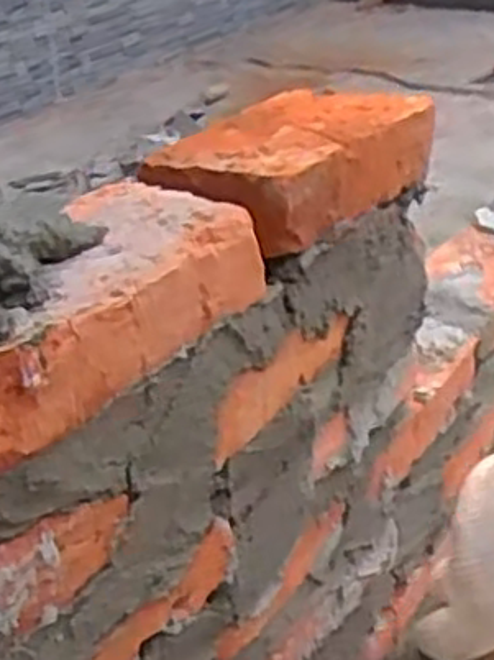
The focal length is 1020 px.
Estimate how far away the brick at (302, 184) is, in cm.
59.9
